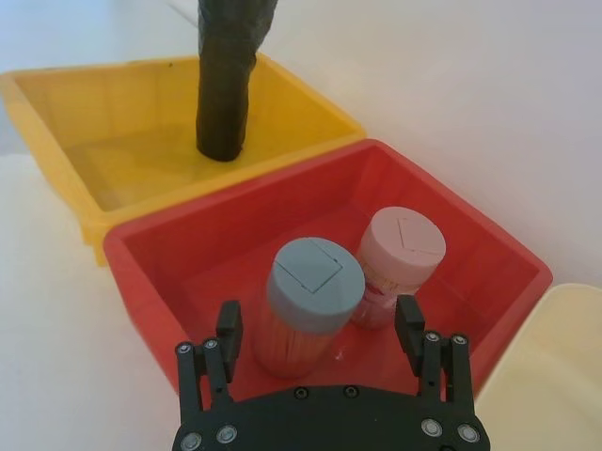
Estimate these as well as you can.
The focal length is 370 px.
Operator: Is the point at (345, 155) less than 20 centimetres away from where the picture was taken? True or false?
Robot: false
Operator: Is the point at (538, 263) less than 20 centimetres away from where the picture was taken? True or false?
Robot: false
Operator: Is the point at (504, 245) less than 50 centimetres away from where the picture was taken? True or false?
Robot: true
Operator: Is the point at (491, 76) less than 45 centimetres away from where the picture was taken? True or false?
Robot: true
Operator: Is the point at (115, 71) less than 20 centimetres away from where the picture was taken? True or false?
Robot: false
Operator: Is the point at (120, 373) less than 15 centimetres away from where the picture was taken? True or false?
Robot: false
